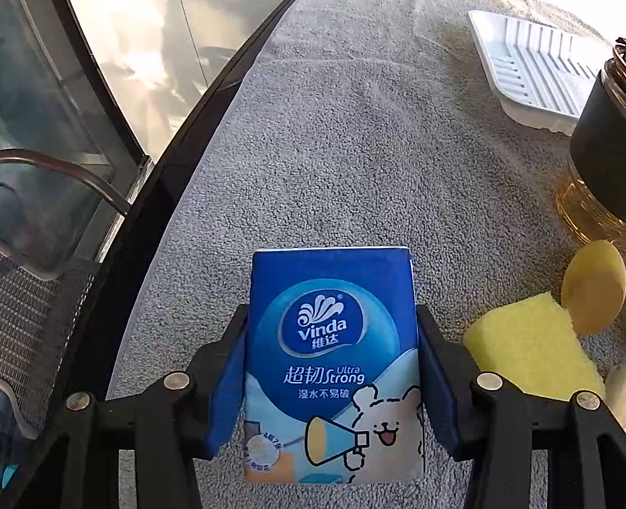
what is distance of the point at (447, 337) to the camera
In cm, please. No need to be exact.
16 centimeters
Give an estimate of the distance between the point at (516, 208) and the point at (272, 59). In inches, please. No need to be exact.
10 inches
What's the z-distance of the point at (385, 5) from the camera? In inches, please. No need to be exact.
14 inches
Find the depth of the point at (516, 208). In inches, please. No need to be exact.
8 inches
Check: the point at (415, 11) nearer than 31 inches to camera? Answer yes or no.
yes
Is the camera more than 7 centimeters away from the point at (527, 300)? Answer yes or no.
yes
